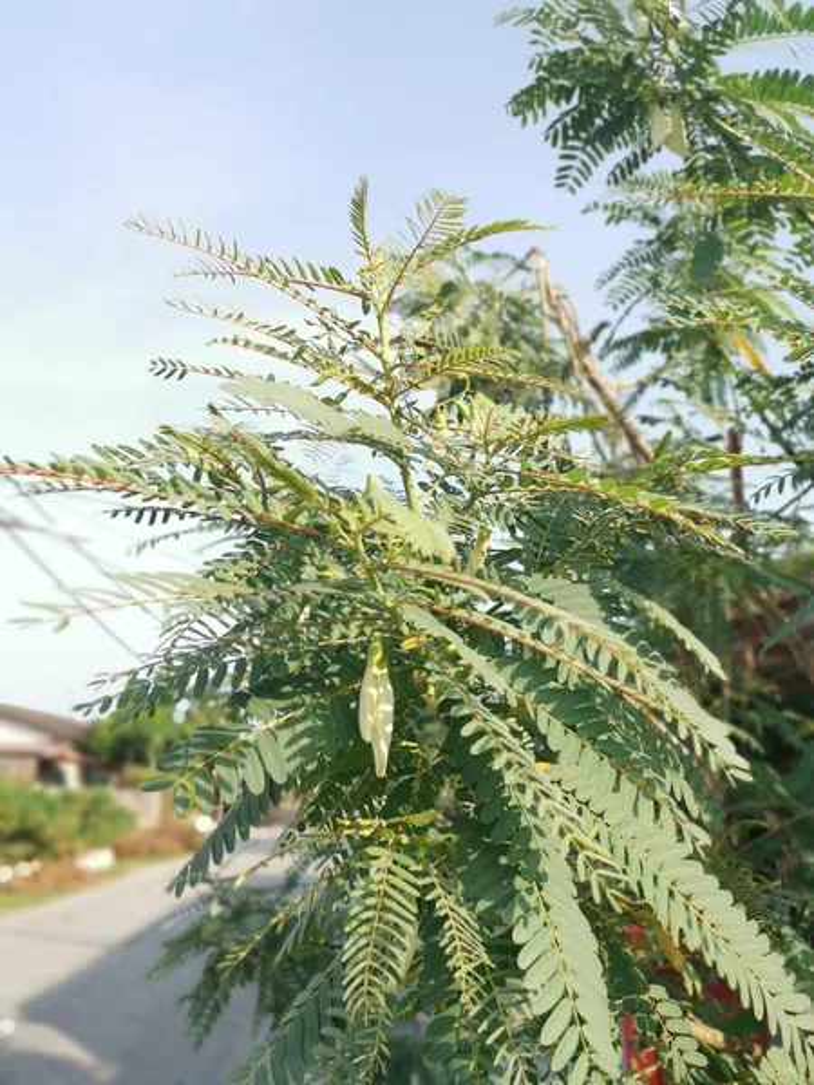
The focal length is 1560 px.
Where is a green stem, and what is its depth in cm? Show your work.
Position in the image: (393, 405)
Endpoints: (378, 310), (413, 510)
Size in the image = √((413 - 378)² + (510 - 310)²) = 203 px
True size ≈ 11.9 cm
Distance = focal length · true size / size in the image = 1560 · 11.9 / 203 = 91.4 cm
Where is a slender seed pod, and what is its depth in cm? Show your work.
Position in the image: (377, 706)
Endpoints: (375, 639), (378, 776)
Size in the image = √((378 - 375)² + (776 - 639)²) = 137 px
True size ≈ 6.8 cm
Distance = focal length · true size / size in the image = 1560 · 6.8 / 137 = 77.4 cm
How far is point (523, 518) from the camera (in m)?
0.964
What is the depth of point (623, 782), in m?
0.833
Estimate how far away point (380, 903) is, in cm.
79.2
